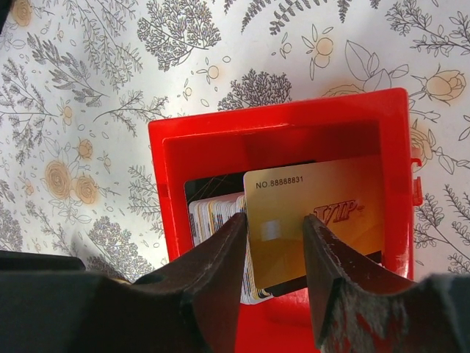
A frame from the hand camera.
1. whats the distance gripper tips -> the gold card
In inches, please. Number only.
1.2
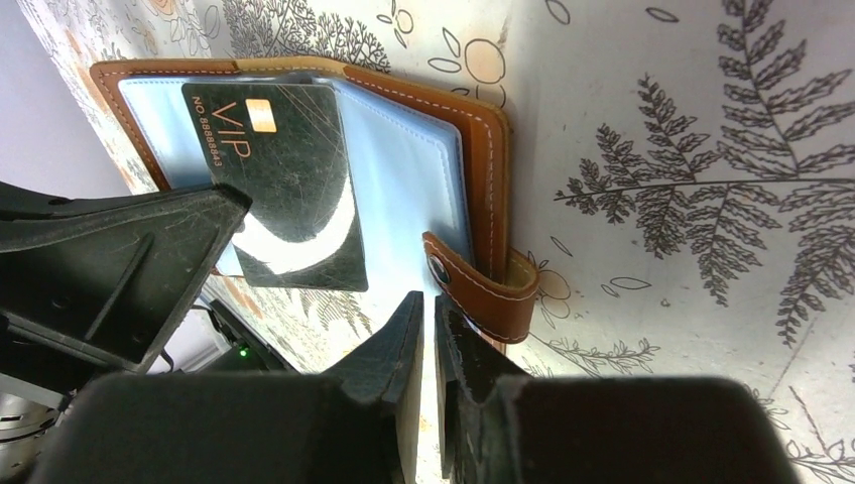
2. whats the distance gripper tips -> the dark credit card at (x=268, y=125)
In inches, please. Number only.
3.1
